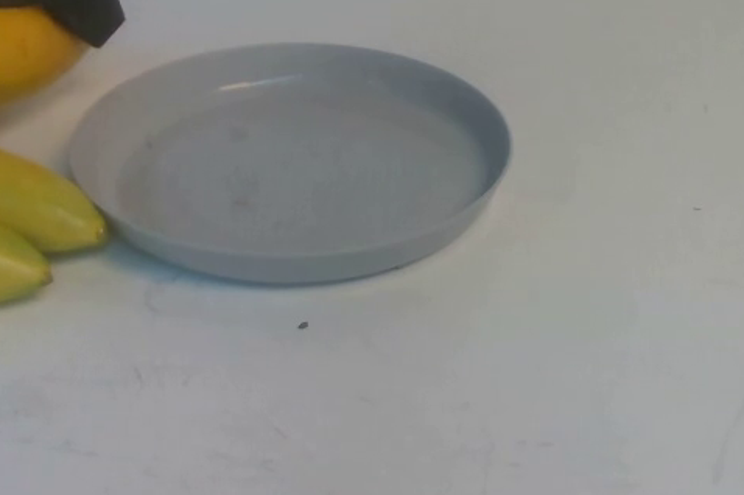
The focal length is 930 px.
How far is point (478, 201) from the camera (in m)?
0.405
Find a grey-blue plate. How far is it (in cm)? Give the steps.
Position in the image: (288, 159)
Edges: (64, 165), (508, 165)
Size in the image = 508 - 64 = 444 px
Real size ≈ 19.7 cm
Depth = focal length × real size / size in the image = 930 × 19.7 / 444 = 41.3 cm
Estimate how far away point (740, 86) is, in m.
0.558
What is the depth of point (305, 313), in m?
0.375
